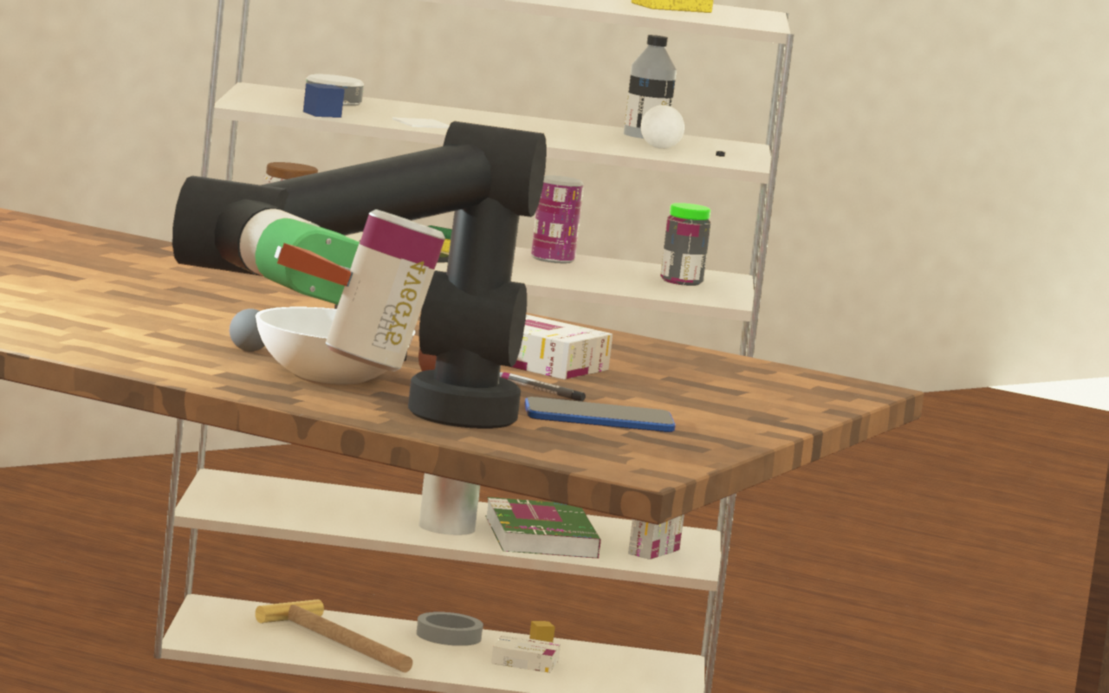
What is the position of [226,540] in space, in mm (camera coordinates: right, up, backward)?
(-541, -321, -6050)

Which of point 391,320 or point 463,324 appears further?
point 463,324

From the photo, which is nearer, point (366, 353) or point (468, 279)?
point (366, 353)

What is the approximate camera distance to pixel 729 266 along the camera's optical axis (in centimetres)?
752.0

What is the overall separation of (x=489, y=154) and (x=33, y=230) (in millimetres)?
968

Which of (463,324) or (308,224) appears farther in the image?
(463,324)

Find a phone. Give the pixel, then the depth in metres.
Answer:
(599, 414), 3.524 metres

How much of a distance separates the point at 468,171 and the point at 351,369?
25.9 centimetres

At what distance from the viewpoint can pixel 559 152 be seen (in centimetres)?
517.8

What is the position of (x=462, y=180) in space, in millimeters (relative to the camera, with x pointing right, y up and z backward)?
(-85, 153, -3390)

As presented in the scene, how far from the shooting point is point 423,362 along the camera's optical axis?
11.800 ft

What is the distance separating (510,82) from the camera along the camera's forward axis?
6.995 meters

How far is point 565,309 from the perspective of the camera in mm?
7225

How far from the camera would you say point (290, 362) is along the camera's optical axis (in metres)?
3.545

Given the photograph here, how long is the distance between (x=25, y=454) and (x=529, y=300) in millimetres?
1186

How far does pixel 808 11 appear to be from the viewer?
7517 millimetres

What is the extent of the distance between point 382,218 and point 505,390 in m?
0.473

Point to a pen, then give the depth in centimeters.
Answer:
(544,386), 363.6 centimeters

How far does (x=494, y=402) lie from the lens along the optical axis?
343.4 centimetres
